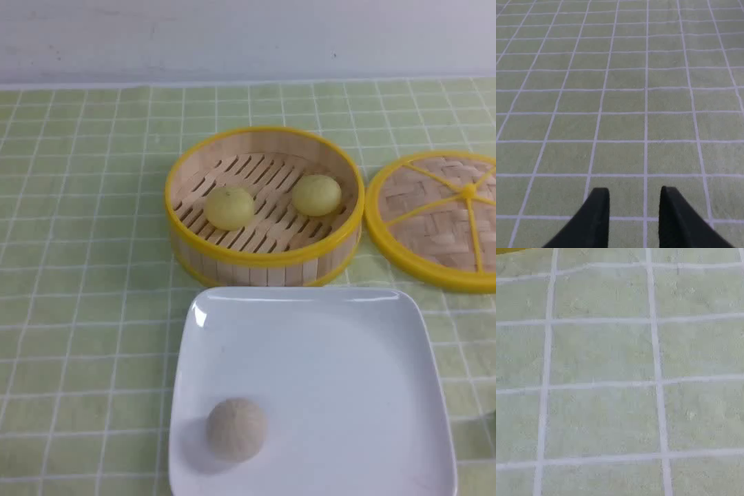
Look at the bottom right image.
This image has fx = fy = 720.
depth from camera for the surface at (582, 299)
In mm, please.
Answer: The distance between the lens and the surface at (582, 299) is 347 mm.
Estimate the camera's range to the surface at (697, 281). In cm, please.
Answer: The range from the camera to the surface at (697, 281) is 35.2 cm.
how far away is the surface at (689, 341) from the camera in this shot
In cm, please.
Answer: Seen from the camera, the surface at (689, 341) lies at a depth of 32.2 cm.
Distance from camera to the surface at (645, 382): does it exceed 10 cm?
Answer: yes
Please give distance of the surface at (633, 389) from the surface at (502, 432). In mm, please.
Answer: Taking depth into account, the surface at (633, 389) and the surface at (502, 432) are 57 mm apart.
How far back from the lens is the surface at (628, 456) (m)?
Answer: The camera is separated from the surface at (628, 456) by 0.278 m.
